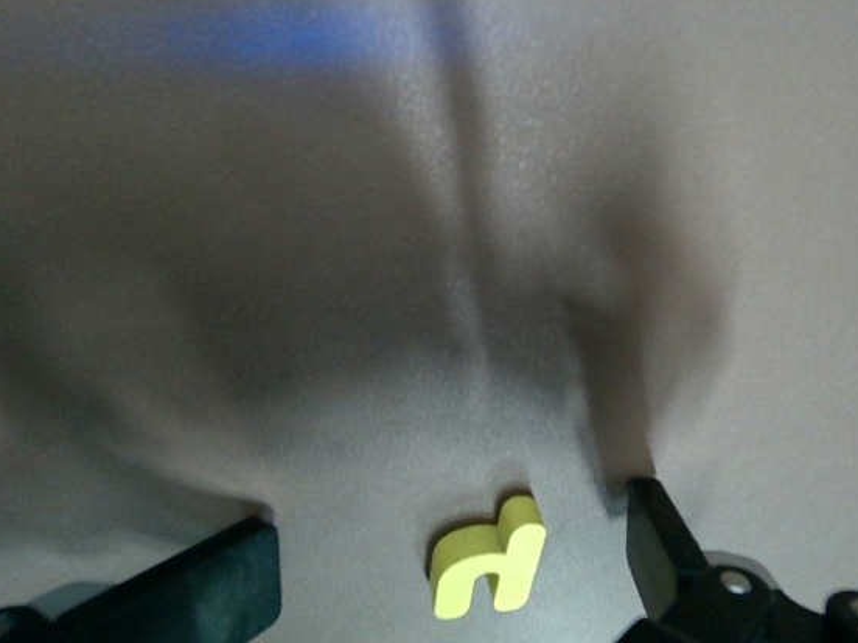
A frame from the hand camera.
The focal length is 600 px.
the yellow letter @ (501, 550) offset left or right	right: 0.5 in
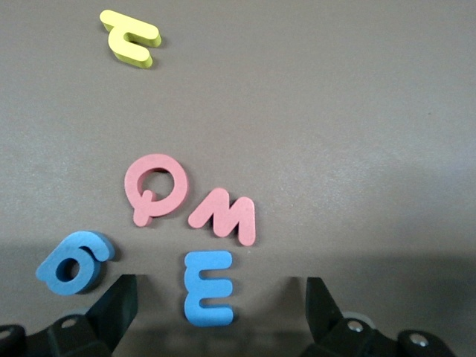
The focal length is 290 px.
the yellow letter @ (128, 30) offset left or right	left: 2.1 in
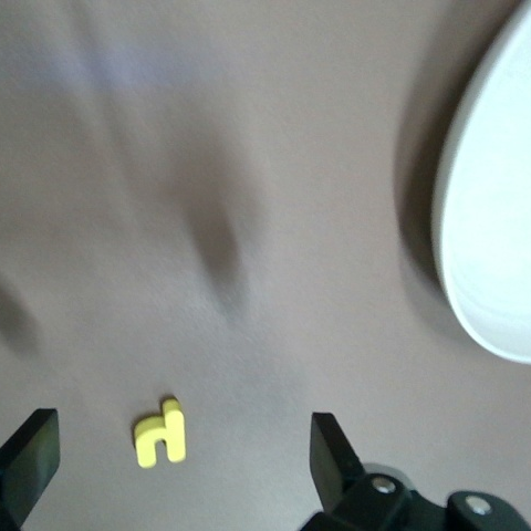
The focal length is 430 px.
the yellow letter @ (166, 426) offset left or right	left: 0.4 in
